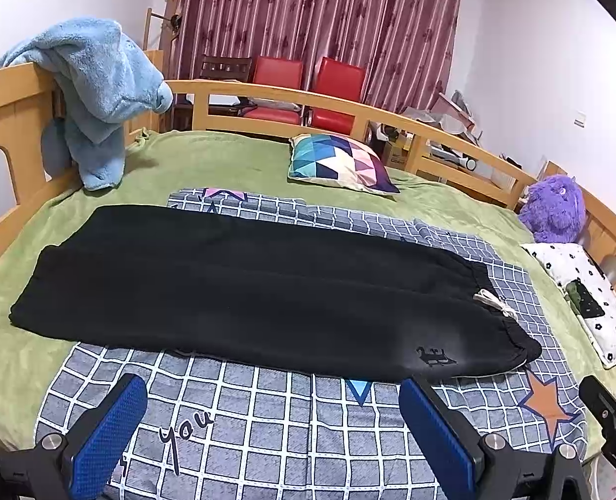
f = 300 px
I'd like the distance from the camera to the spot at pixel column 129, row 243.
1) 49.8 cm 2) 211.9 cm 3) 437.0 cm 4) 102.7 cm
1) 49.8 cm
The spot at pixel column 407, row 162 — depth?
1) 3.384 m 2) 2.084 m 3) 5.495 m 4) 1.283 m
4) 1.283 m
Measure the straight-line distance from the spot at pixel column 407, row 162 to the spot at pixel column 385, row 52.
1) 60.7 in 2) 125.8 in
1) 60.7 in
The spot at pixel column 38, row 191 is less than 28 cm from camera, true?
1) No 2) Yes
1) No
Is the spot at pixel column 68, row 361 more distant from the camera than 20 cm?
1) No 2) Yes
2) Yes
